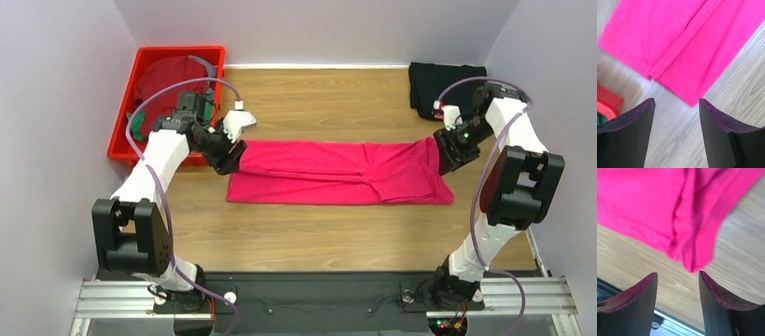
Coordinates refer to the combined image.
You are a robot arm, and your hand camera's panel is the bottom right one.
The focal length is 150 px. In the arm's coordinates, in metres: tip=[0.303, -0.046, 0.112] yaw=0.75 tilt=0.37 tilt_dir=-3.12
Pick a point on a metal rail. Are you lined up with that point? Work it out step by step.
Metal rail: pixel (674, 329)
Going straight down, the gripper lands at: (694, 236)
Gap right in the picture ≈ -0.050 m
Gap up in the picture ≈ -0.303 m
Picture right, in the arm's axes = (cos(yaw), sin(yaw)) = (cos(0.75), sin(0.75)) = (0.732, 0.682)
Picture up, in the arm's axes = (-sin(yaw), cos(yaw)) = (-0.682, 0.732)
Move = gap right · picture right + gap up · picture up = -0.050 · (0.732, 0.682) + (-0.303) · (-0.682, 0.732) = (0.170, -0.256) m
Goal = tip + move = (0.303, -0.046) + (0.170, -0.256) = (0.473, -0.302) m
Distance to move = √(0.170² + (-0.256)²) = 0.307 m
Lined up (within 0.02 m)? 0.307 ≥ 0.02, so no
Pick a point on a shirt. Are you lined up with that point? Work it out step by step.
Shirt: pixel (643, 203)
Going straight down, the gripper lands at: (694, 236)
Gap right in the picture ≈ -0.068 m
Gap up in the picture ≈ 0.041 m
Picture right, in the arm's axes = (cos(yaw), sin(yaw)) = (cos(0.75), sin(0.75)) = (0.732, 0.682)
Picture up, in the arm's axes = (-sin(yaw), cos(yaw)) = (-0.682, 0.732)
Move = gap right · picture right + gap up · picture up = -0.068 · (0.732, 0.682) + 0.041 · (-0.682, 0.732) = (-0.078, -0.016) m
Goal = tip + move = (0.303, -0.046) + (-0.078, -0.016) = (0.225, -0.062) m
Distance to move = √((-0.078)² + (-0.016)²) = 0.080 m
Lined up (within 0.02 m)? 0.080 ≥ 0.02, so no
